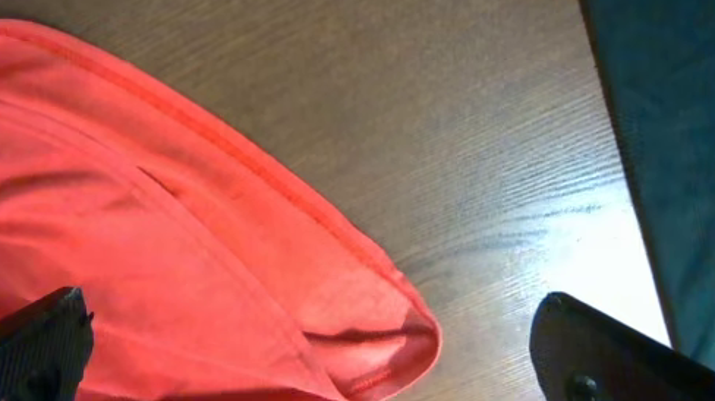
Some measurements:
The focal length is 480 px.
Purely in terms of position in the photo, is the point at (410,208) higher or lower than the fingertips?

higher

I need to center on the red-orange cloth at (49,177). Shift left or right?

left

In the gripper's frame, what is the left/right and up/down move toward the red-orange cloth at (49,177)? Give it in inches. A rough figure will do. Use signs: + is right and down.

[-6, 3]

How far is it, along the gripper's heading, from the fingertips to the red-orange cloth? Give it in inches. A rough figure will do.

7

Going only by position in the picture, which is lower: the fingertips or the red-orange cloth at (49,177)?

the fingertips

